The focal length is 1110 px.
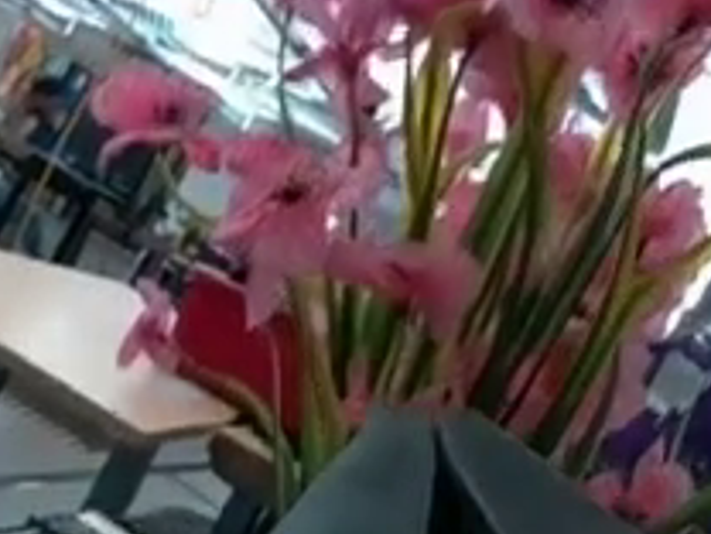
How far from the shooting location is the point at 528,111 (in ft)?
0.834

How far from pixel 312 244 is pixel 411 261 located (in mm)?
22

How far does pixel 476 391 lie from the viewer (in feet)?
0.841

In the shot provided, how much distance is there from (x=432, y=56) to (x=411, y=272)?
5.1 centimetres

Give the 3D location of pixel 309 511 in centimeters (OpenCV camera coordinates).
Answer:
(-0.3, 1.8, 8.0)

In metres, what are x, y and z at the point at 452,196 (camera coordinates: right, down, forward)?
(0.023, -0.016, 0.261)

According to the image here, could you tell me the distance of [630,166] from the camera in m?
0.258

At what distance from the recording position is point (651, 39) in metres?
0.245

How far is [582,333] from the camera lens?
10.26 inches

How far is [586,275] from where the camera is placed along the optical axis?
260 mm

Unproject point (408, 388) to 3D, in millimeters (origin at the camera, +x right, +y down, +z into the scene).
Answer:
(12, 28, 253)

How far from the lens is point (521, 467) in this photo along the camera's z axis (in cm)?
9.0

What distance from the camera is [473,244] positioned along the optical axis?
0.256m

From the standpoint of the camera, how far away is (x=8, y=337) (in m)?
1.645
